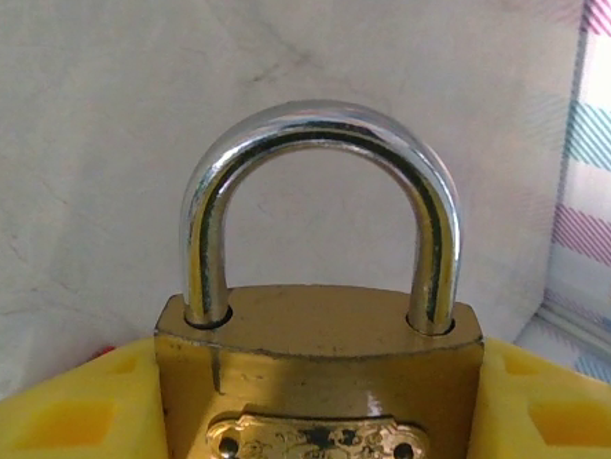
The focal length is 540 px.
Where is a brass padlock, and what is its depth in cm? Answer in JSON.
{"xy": [306, 390], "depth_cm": 7.5}
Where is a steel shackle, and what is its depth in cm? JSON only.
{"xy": [303, 124], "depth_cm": 7.4}
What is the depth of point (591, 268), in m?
0.763
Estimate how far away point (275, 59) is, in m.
0.243
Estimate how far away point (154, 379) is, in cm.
7.8
